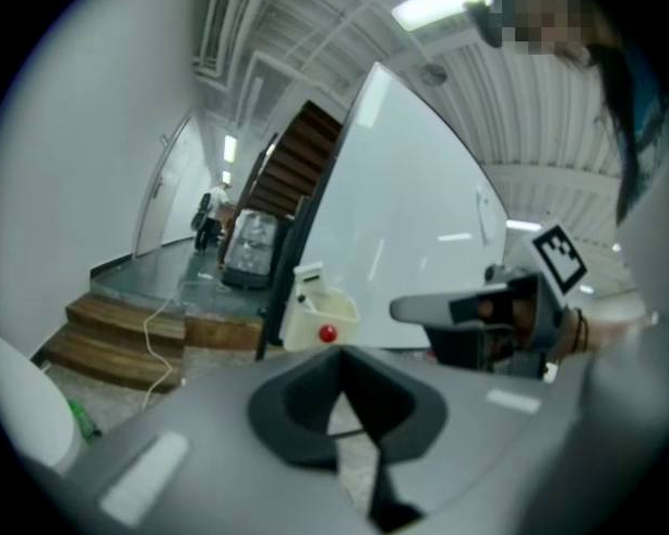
> Tell me how far into the scene the spot at pixel x=415, y=200 sits, measured from the camera.
41 centimetres
> Guess how far the spot at pixel x=372, y=286 is from the lens.
40 centimetres
> Of the spot at pixel x=248, y=195 and the spot at pixel x=277, y=155, which lies nearer to the camera?
the spot at pixel x=277, y=155
> From the camera's point of view, which is nearer: the spot at pixel x=324, y=212 or the spot at pixel x=219, y=189?
the spot at pixel x=324, y=212
> How far do you reckon the spot at pixel x=219, y=189 is from the spot at pixel x=372, y=286?
391 centimetres
> Estimate how far from the lens the spot at pixel x=333, y=203 is.
33 centimetres
